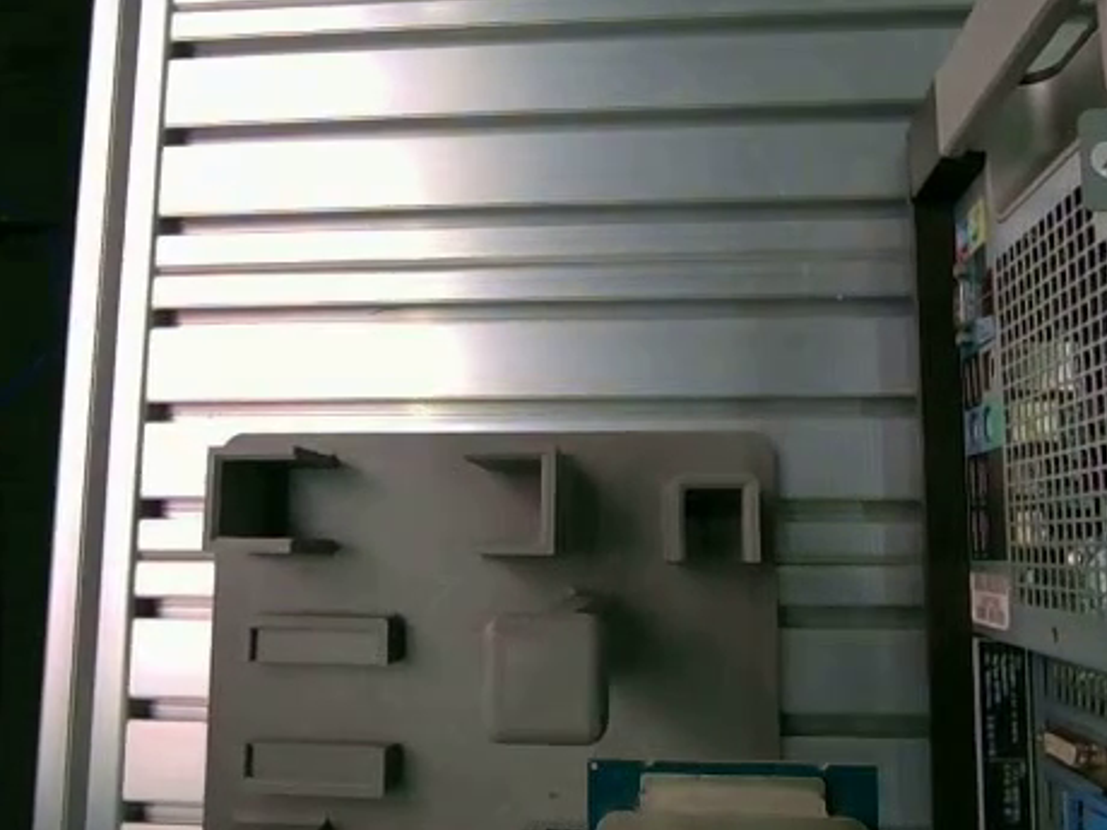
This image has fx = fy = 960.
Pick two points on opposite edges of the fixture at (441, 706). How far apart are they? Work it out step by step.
Physical span ≈ 21.8 cm
Edge pixels: (208, 706), (783, 706)
Span in the image = 783 - 208 = 575 px
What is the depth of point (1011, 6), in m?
0.250
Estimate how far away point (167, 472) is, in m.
0.387
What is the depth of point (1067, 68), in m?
0.273
